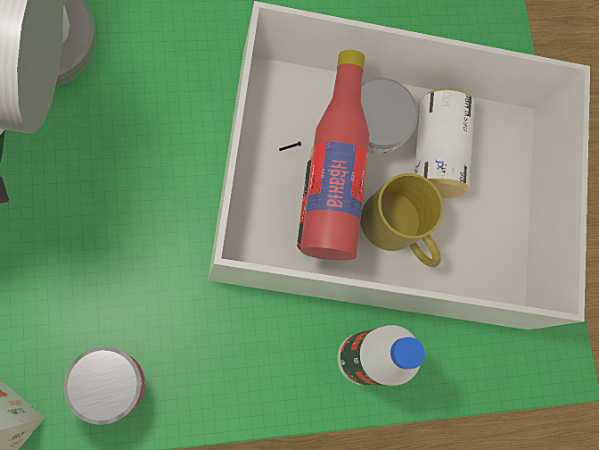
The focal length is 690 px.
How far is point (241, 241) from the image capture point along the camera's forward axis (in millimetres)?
825

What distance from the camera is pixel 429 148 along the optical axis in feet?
2.74

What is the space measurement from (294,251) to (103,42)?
353mm

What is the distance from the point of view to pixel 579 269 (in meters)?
0.77

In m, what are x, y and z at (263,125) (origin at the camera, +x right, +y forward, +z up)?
(-0.045, 0.863, 0.124)

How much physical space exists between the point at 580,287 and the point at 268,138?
1.300 feet

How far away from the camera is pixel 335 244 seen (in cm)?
70.8

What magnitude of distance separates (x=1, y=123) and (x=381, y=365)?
436 millimetres

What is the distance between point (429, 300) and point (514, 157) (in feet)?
0.91

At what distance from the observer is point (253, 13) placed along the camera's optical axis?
765mm

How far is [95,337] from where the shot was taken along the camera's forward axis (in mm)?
774

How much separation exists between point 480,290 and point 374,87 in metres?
0.28

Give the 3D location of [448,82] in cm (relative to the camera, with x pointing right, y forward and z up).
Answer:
(19.0, 89.1, 18.1)

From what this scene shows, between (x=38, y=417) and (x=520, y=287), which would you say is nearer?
(x=38, y=417)

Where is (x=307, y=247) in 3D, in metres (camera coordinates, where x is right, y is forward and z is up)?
(0.008, 0.718, -0.024)

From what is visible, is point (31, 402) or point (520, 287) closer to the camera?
point (31, 402)

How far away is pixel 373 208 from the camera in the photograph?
0.81 m

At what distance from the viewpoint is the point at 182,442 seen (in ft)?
2.51

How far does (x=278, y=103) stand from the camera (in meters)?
0.87

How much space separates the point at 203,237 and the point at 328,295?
16.4 cm
